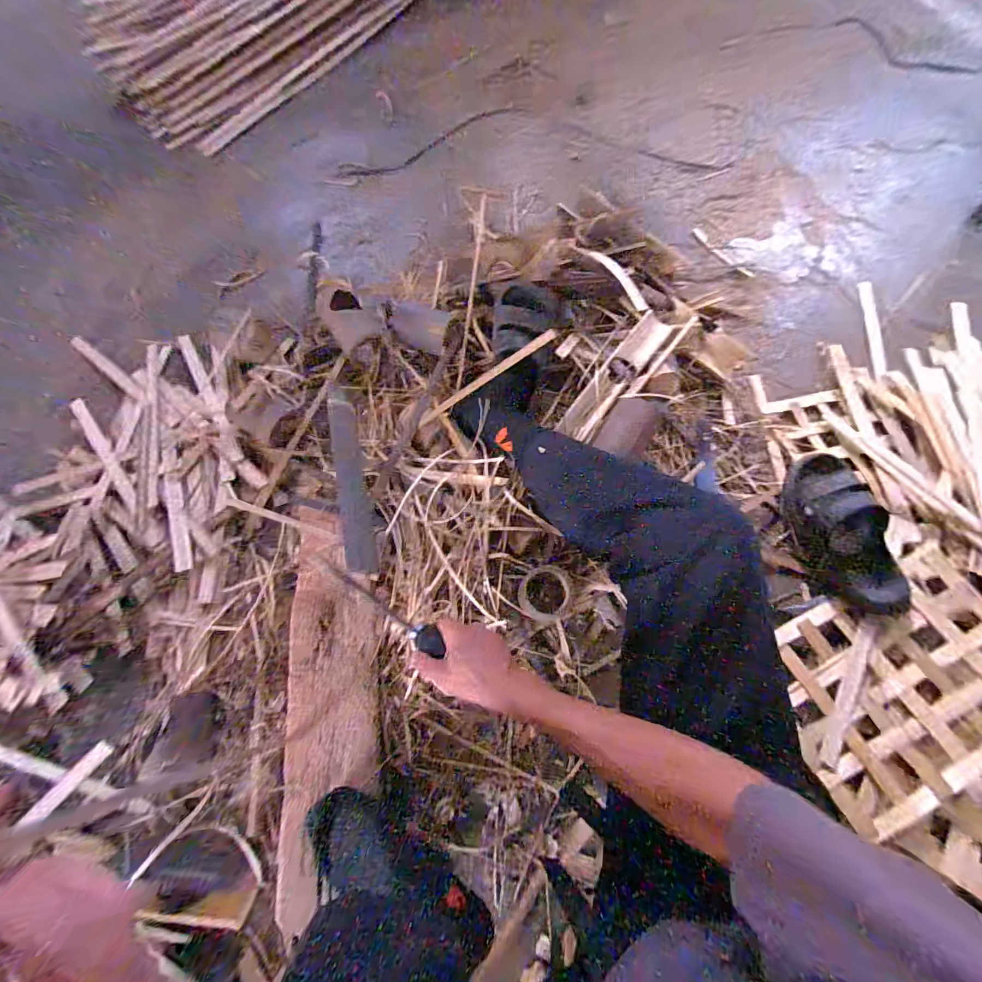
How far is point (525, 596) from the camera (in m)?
0.634
